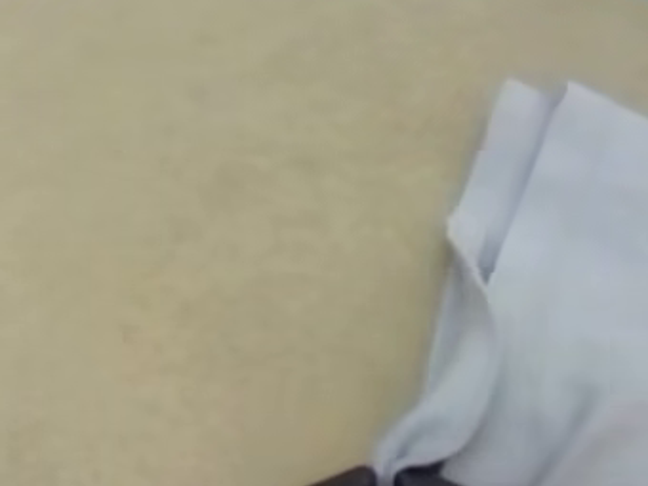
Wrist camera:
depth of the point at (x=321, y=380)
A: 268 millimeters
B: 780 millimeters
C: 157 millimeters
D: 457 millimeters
C
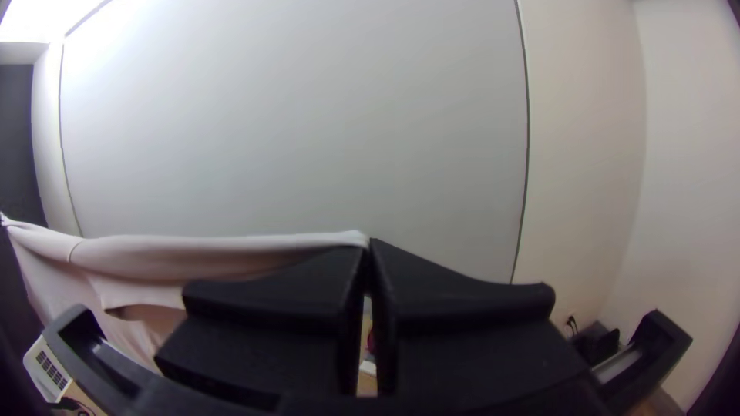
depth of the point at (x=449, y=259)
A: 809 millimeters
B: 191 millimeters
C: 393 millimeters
A
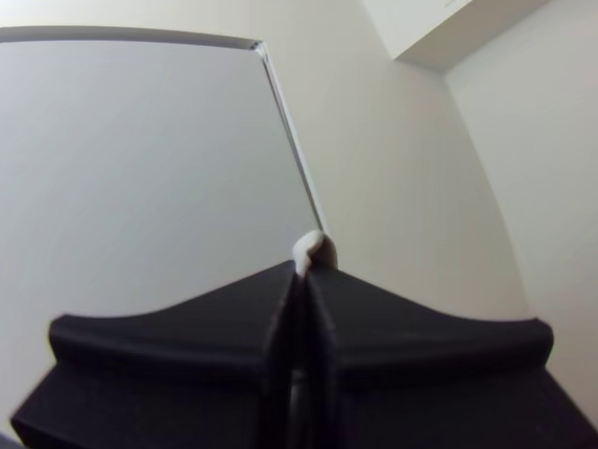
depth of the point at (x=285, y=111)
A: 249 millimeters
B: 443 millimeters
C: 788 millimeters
C
